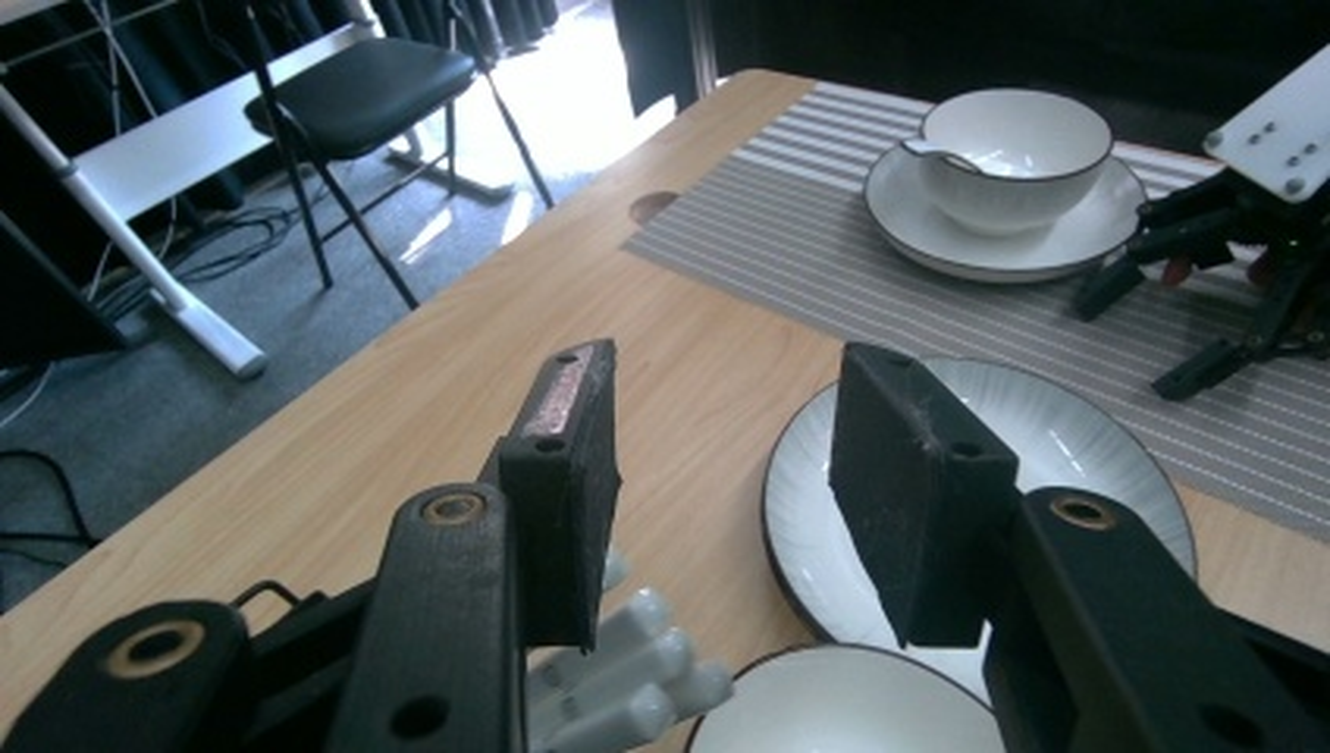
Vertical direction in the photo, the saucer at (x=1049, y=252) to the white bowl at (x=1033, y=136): up.
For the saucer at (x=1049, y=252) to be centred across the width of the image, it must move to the left.
